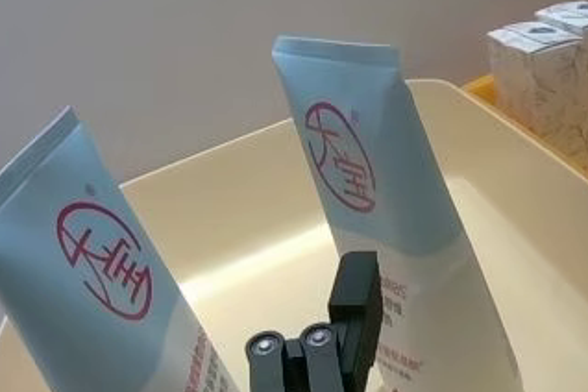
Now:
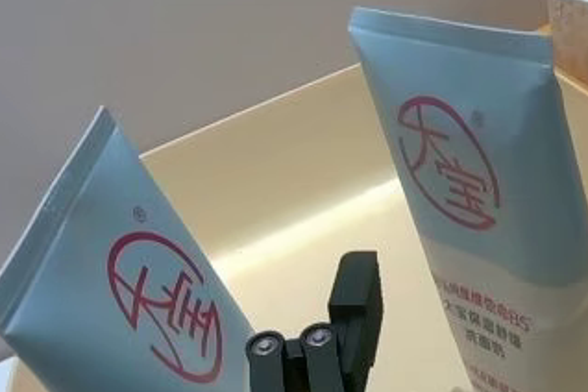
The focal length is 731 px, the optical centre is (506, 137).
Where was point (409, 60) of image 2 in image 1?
[310, 73]
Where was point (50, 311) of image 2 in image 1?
[5, 237]
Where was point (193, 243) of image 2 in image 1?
[135, 219]
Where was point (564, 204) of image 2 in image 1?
[422, 184]
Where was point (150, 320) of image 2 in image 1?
[88, 265]
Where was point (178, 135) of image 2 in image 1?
[159, 166]
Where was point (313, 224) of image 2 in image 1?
[278, 250]
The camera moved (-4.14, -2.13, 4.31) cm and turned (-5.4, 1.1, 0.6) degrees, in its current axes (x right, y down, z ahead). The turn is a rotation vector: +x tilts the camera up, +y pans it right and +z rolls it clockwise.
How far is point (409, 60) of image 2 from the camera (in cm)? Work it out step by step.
Same point in image 1: (310, 73)
Lens distortion: small
With the camera's turn undone = (310, 73) rotated by (5.4, -1.1, -0.6) degrees = (291, 4)
Parallax in x = 291 - 409 = -118 px
Pixels from centre = 291 - 506 = -215 px
Depth = (focal length * move right - pixels from centre * move ahead) / parallax = (731 * (-4.14) - (-215) * 4.31) / (-118) = (-3026.34 - (-926.65)) / (-118) = -2099.69 / (-118) = 17.8 cm
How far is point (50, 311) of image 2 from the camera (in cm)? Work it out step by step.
Same point in image 1: (5, 237)
Lens distortion: too large to triangulate
Depth by eye: about 12.3 cm
